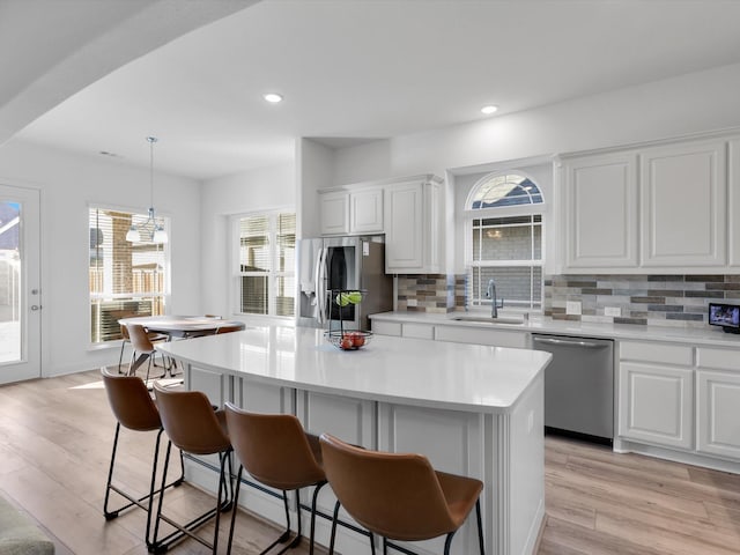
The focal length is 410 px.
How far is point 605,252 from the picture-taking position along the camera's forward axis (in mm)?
3250

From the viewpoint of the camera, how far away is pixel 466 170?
4230mm

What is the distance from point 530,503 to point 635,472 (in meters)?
1.38

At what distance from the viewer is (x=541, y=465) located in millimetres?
2090

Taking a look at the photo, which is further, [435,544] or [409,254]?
[409,254]

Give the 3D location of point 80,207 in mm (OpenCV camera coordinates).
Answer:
(-3782, -913, 5344)

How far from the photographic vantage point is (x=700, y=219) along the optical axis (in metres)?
2.91

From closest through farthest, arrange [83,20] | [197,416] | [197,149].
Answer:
1. [83,20]
2. [197,416]
3. [197,149]

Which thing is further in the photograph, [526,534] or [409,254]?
[409,254]

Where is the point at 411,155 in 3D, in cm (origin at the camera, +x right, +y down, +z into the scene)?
(45, -135, 453)

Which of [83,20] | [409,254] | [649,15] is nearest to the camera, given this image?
[83,20]

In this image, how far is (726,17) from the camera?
2.49m

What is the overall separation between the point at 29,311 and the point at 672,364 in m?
6.49

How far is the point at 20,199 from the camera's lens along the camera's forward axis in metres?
4.82

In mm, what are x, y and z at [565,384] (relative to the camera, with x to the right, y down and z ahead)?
(1511, 825, 3156)

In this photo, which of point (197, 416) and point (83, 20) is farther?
point (197, 416)

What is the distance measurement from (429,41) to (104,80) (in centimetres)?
255

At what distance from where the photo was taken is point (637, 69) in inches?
122

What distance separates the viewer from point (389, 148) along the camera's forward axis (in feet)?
15.4

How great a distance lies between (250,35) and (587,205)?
2.80 m

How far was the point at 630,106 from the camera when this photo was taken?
338 cm

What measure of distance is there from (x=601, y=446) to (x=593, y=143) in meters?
2.47

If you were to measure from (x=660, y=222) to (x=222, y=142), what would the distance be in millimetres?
4442
